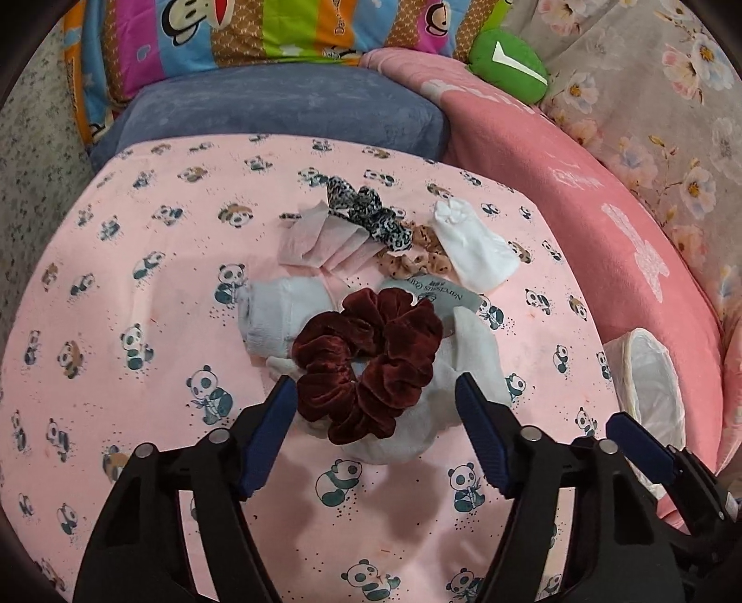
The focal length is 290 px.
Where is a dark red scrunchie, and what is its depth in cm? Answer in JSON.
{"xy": [382, 327], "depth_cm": 13.3}
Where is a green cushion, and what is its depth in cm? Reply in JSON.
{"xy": [529, 80], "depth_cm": 73.1}
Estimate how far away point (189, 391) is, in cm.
14.4
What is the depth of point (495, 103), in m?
0.57
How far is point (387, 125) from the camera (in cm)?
51.3
